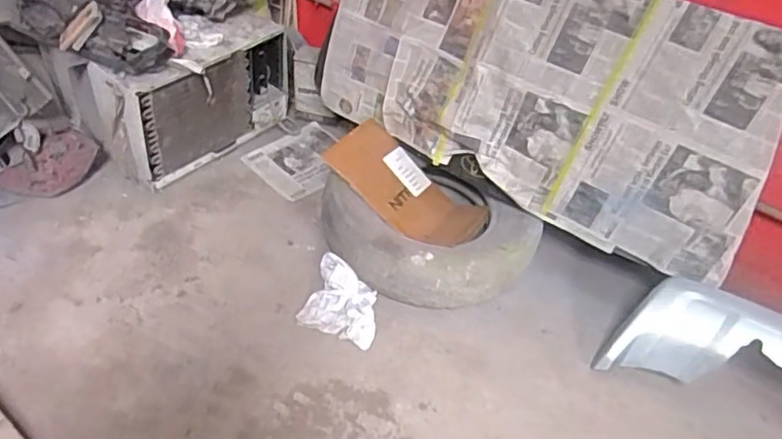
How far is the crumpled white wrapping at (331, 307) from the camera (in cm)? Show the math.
Opposite edges: (296, 314), (370, 347)
Real size ≈ 21.2 cm
Apparent size = sqrt((370 - 296)^2 + (347 - 314)^2) = 81 px
Focal length ≈ 610 px
Distance = focal length * real size / apparent size = 610 * 21.2 / 81 = 159.7 cm
